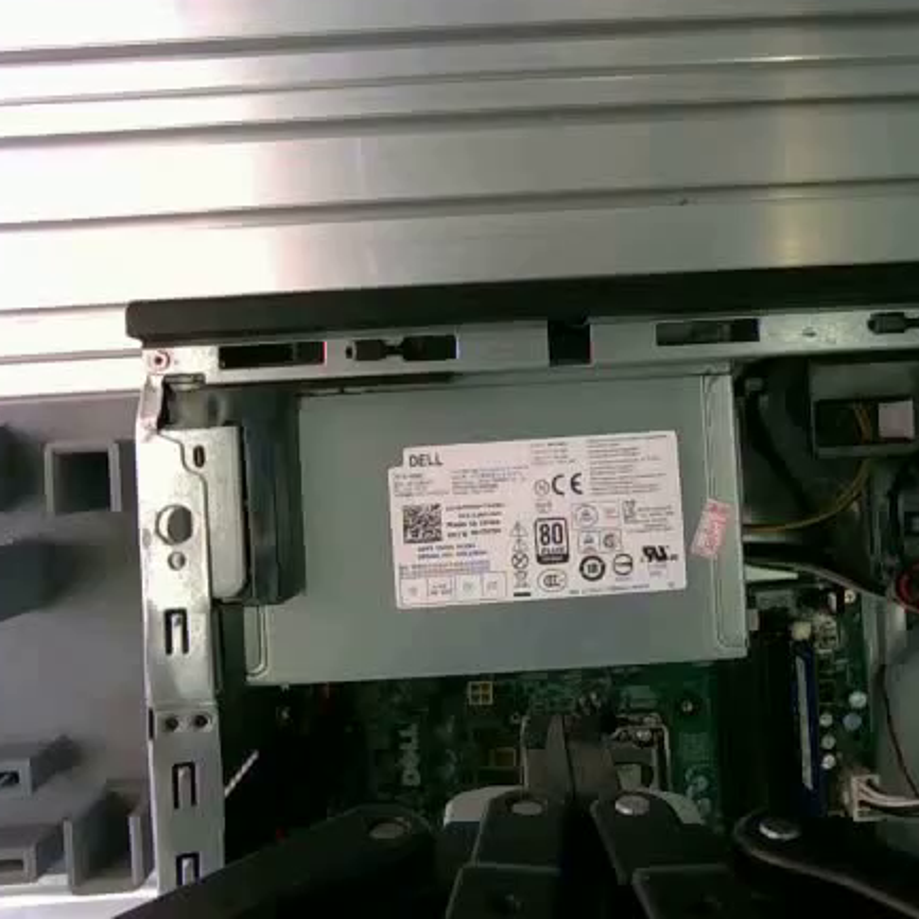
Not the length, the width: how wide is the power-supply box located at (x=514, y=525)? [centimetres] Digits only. 7.7
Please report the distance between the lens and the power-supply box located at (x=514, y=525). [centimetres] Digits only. 22.3
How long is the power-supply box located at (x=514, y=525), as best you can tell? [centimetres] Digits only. 11.5
